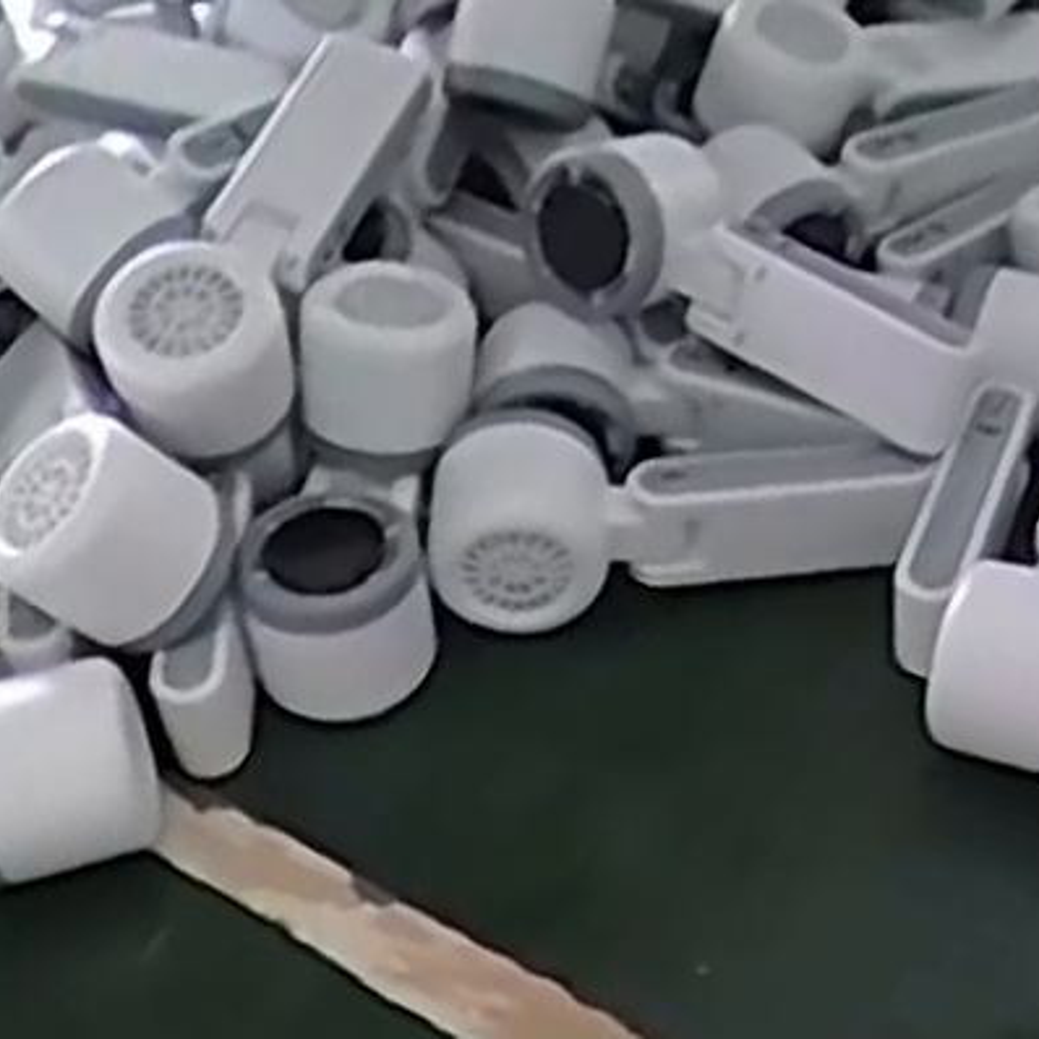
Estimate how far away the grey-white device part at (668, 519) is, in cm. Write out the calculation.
Opposite edges: (428, 519), (898, 555)
Physical size ≈ 15.4 cm
Size in pixels = √((898 − 428)² + (555 − 519)²) = 471 px
Focal length ≈ 1920 px
Depth = focal length × physical size / size in pixels = 1920 × 15.4 / 471 = 62.8 cm
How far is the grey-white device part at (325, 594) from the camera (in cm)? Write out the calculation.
Opposite edges: (337, 492), (337, 724)
Physical size ≈ 7.4 cm
Size in pixels = 724 − 492 = 232 px
Depth = focal length × physical size / size in pixels = 1920 × 7.4 / 232 = 61.2 cm
